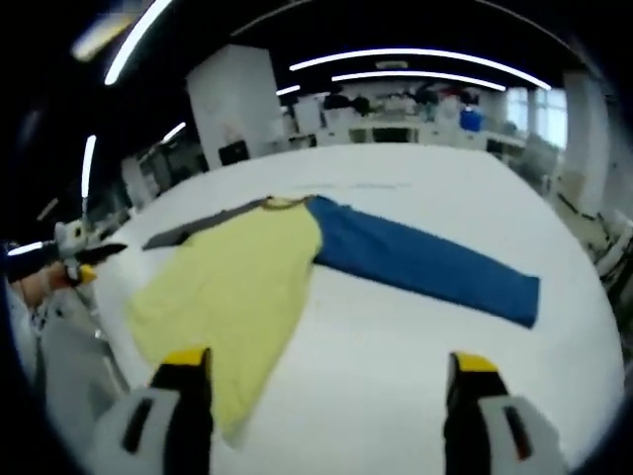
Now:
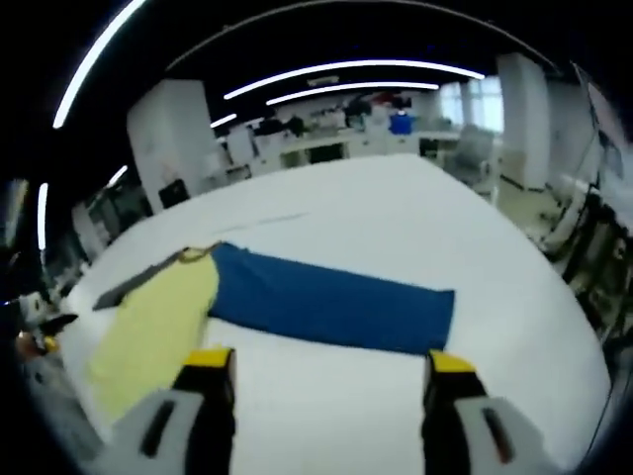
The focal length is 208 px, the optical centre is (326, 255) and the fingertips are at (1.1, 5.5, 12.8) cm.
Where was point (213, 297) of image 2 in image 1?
[319, 244]
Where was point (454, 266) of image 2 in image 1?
[536, 260]
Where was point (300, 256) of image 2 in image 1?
[405, 221]
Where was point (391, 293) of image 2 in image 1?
[491, 268]
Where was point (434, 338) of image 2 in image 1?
[526, 311]
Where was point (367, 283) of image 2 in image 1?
[470, 255]
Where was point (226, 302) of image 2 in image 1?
[333, 251]
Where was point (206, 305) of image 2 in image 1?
[313, 251]
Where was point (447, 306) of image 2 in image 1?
[534, 289]
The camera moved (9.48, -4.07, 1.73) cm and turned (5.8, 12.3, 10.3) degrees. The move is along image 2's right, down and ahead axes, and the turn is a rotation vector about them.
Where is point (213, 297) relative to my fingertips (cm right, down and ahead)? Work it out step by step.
In image 1: (319, 244)
Lens distortion: too large to triangulate
Depth ≈ 27.8 cm
Right of the camera ≈ -17.2 cm
Down from the camera ≈ 6.4 cm
Offset = (right, down, depth) − fingertips = (-17.2, 6.4, 27.8) − (1.1, 5.5, 12.8) = (-18.3, 0.9, 15.0) cm
Would closing now pinch that exact spot? no
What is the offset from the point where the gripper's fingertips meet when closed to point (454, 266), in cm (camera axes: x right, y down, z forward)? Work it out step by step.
In image 1: (536, 260)
Lens distortion: too large to triangulate
Depth ≈ 25.0 cm
Right of the camera ≈ 17.9 cm
Down from the camera ≈ 1.6 cm
Offset = (right, down, depth) − fingertips = (17.9, 1.6, 25.0) − (1.1, 5.5, 12.8) = (16.8, -3.9, 12.2) cm
Would closing now pinch that exact spot? no
